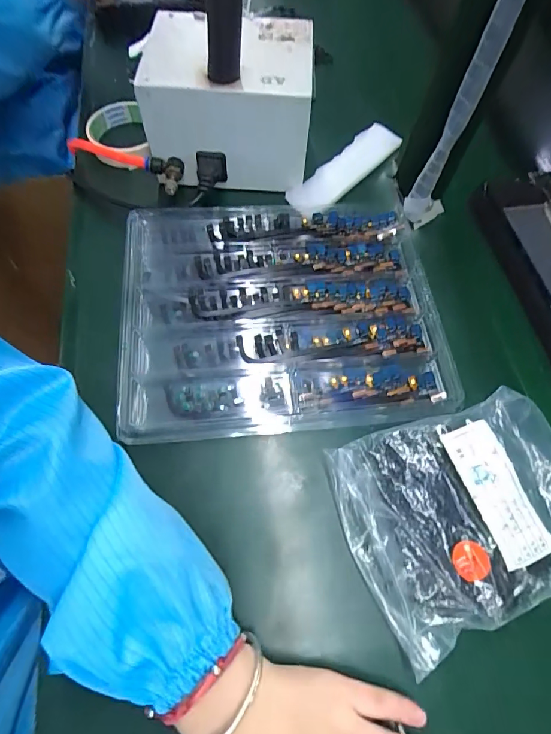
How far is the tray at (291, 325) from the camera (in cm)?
35.6
